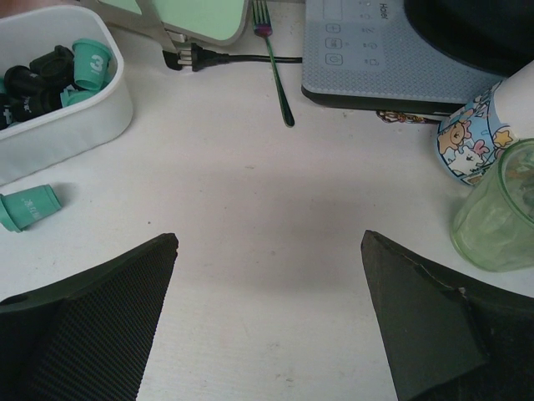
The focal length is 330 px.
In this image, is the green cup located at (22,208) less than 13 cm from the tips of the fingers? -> nope
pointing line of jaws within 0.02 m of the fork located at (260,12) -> nope
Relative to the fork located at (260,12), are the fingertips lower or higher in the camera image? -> lower
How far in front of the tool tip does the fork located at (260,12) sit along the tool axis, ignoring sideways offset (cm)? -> 38.9 cm
